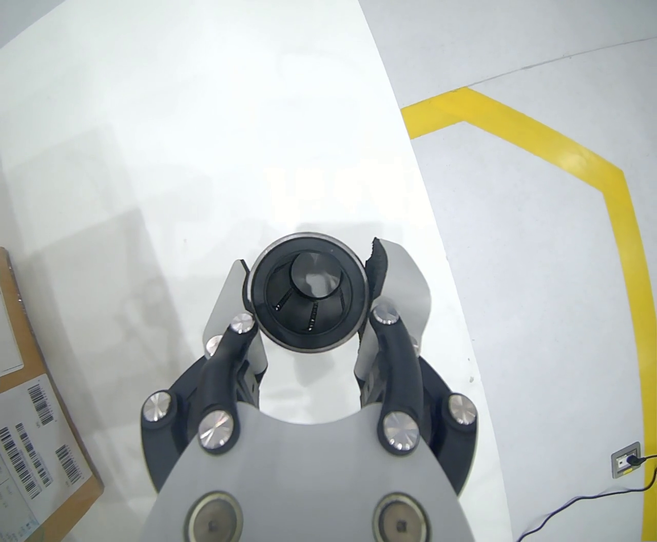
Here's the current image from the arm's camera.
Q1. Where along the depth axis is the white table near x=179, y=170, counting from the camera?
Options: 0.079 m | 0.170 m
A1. 0.170 m

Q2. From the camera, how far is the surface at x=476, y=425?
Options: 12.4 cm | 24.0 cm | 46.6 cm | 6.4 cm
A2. 6.4 cm

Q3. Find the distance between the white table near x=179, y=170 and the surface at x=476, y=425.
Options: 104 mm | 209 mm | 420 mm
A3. 209 mm

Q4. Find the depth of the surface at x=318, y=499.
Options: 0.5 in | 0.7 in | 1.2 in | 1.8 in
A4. 1.8 in

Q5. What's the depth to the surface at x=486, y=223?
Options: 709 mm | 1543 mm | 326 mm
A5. 709 mm

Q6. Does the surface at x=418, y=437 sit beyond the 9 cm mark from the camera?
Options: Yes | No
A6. No

